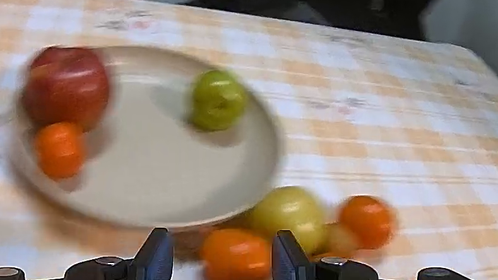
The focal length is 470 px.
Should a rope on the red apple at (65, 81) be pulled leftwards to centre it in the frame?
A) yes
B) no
B) no
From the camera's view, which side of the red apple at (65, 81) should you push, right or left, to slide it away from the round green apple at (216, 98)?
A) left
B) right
B) right
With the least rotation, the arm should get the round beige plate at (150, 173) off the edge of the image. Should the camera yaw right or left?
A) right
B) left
A) right
